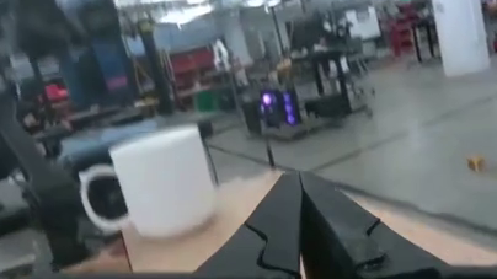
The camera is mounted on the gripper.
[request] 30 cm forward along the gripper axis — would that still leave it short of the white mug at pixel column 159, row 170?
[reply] no
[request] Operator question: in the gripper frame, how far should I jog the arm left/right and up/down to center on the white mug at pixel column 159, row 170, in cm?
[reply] The sideways and vertical offset from the gripper's axis to the white mug at pixel column 159, row 170 is 9.5 cm to the left and 10.7 cm down.
